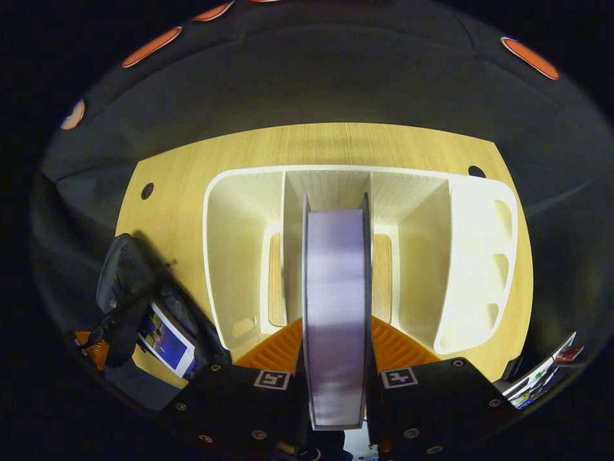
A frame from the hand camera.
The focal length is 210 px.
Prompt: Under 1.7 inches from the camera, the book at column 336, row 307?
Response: No.

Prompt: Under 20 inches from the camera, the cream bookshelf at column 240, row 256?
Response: Yes.

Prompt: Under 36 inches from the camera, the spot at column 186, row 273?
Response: Yes.

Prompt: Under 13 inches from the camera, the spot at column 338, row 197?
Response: Yes.

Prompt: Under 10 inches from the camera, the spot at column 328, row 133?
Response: No.

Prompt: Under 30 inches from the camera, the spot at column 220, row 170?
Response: Yes.

